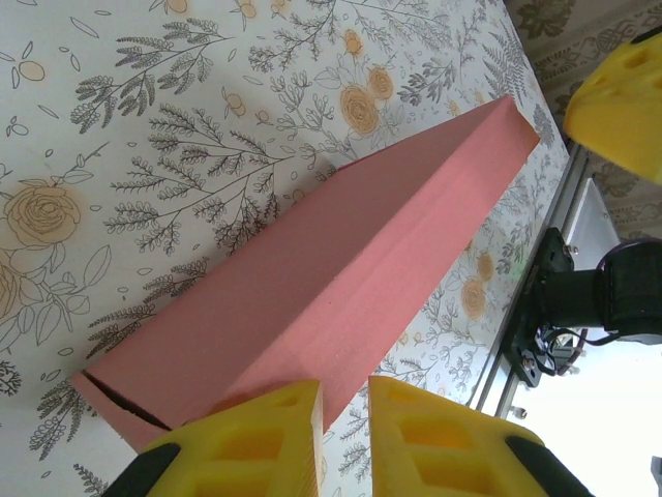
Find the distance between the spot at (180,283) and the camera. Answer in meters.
0.209 m
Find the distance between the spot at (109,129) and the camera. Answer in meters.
0.196 m
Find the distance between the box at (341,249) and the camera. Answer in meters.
0.126 m
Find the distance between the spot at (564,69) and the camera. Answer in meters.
0.572 m
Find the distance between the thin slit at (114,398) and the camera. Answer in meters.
0.132 m
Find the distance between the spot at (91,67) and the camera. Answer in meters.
0.195 m
